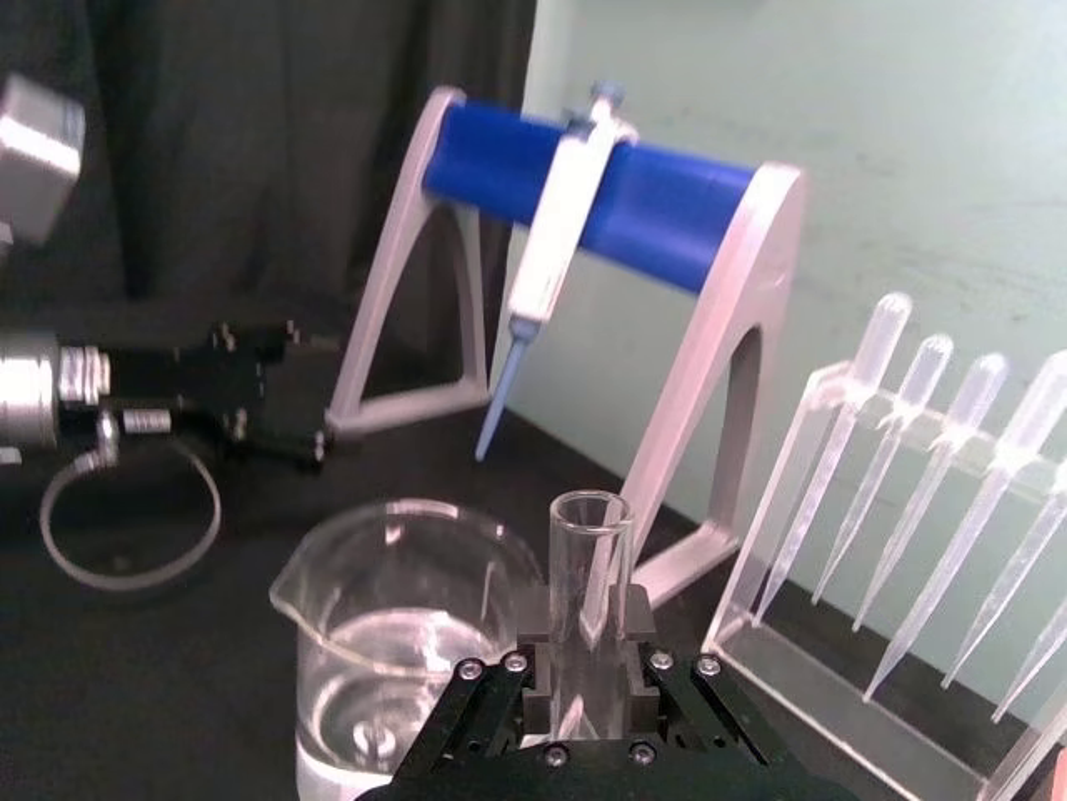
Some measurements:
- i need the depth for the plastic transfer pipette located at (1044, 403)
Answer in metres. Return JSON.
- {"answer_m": 0.271}
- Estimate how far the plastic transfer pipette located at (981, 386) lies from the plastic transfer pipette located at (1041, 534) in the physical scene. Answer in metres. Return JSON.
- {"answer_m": 0.069}
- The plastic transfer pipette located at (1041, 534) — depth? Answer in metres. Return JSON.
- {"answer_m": 0.281}
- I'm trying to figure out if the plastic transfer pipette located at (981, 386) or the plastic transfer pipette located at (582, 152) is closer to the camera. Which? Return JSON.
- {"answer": "plastic transfer pipette located at (981, 386)"}
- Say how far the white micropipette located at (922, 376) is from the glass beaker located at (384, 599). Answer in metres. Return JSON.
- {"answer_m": 0.267}
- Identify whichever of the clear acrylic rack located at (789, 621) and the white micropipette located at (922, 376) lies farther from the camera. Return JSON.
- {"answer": "clear acrylic rack"}
